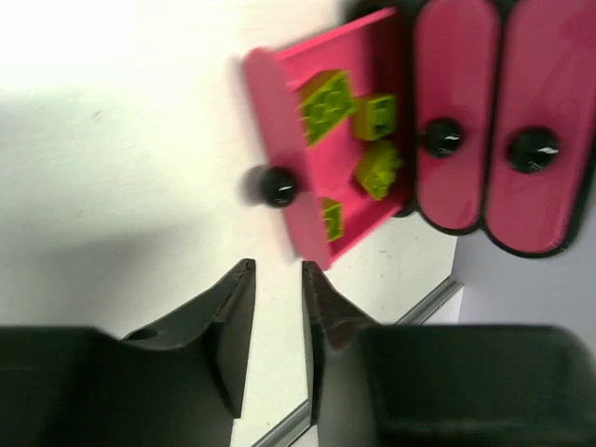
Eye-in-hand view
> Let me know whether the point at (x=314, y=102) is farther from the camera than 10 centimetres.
Yes.
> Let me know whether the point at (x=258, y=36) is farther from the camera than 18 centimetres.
Yes.
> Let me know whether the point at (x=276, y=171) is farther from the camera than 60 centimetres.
No.
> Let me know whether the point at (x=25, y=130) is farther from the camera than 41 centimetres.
No.
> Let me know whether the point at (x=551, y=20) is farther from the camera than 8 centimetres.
Yes.
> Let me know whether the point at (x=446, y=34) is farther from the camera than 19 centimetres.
Yes.
